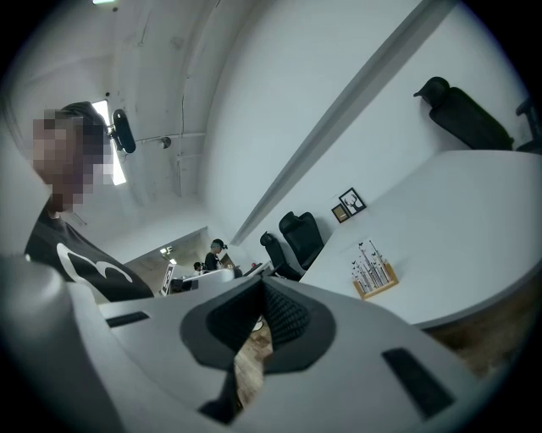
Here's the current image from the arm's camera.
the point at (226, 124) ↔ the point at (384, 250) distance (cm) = 183
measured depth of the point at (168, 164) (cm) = 187
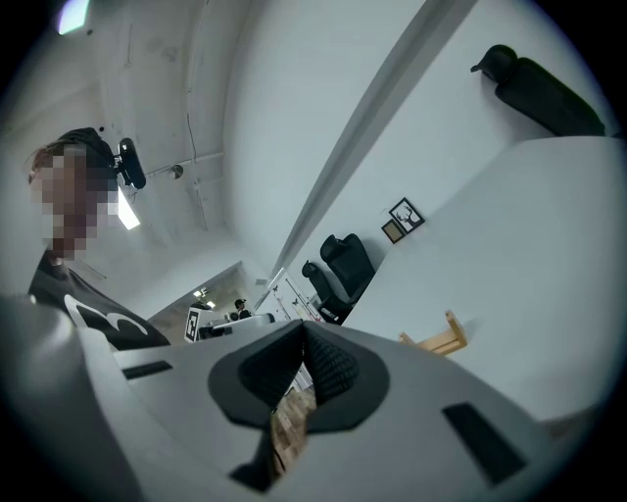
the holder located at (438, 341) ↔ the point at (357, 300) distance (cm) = 62
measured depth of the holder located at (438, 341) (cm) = 15
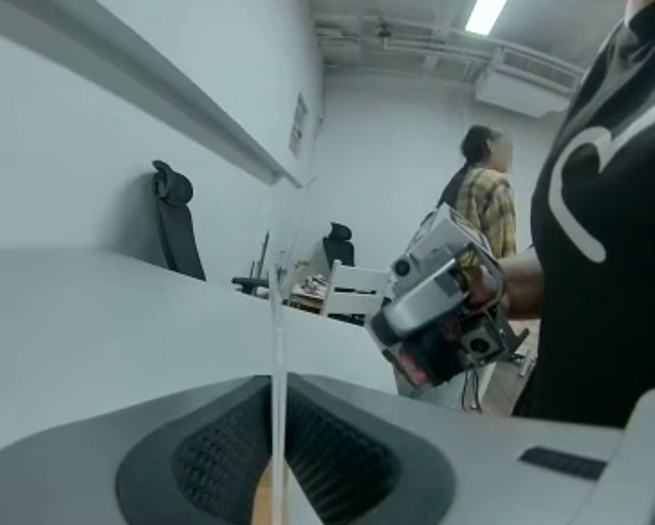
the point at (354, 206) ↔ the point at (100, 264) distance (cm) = 254
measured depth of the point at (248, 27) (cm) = 109
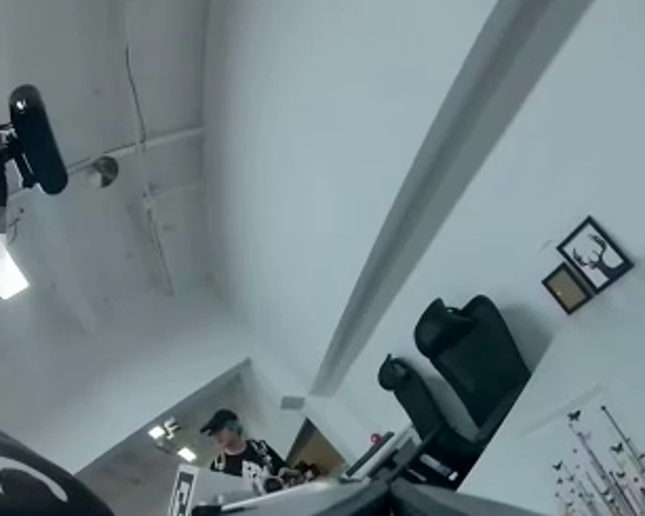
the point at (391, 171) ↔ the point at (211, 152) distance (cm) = 144
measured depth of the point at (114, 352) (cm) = 262
